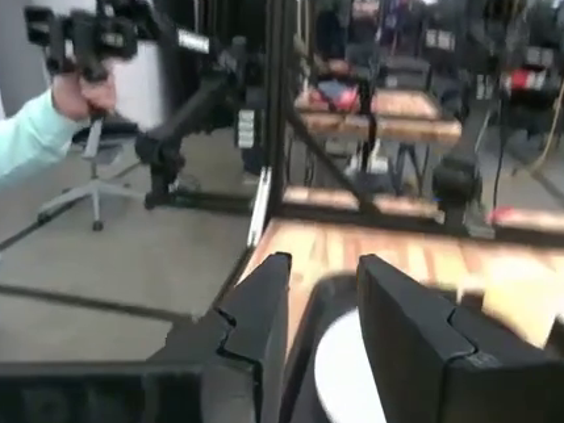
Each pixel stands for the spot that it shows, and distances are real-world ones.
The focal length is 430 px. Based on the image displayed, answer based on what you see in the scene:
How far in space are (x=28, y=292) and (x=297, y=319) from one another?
1.892 metres

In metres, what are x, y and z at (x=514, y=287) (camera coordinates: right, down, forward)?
(0.291, 0.094, 0.528)

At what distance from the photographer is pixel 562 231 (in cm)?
82.2

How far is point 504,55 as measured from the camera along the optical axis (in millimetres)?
538

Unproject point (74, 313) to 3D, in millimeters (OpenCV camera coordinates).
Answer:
(-917, 449, 1912)

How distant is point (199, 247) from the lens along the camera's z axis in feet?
8.076

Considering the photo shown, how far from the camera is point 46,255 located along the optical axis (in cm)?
232.9

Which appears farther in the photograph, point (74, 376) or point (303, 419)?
point (303, 419)

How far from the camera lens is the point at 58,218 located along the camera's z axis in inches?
107.09

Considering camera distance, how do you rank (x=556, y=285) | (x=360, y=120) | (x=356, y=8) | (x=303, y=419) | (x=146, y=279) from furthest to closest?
1. (x=356, y=8)
2. (x=146, y=279)
3. (x=360, y=120)
4. (x=556, y=285)
5. (x=303, y=419)

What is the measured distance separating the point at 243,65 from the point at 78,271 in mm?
1656

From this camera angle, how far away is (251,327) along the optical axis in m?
0.069

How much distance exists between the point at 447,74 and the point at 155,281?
6.050ft

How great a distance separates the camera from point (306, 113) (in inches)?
73.83

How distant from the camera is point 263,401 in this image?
62 mm

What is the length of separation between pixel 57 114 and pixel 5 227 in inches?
90.36

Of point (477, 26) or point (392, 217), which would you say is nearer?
point (477, 26)

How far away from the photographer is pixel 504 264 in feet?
2.452

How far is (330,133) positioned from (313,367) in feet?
4.514

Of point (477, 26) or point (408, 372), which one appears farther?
point (477, 26)

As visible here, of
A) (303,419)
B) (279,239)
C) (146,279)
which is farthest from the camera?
(146,279)

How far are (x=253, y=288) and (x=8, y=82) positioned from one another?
179.54 inches

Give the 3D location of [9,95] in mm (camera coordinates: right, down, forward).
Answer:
(-2420, -1036, 3818)
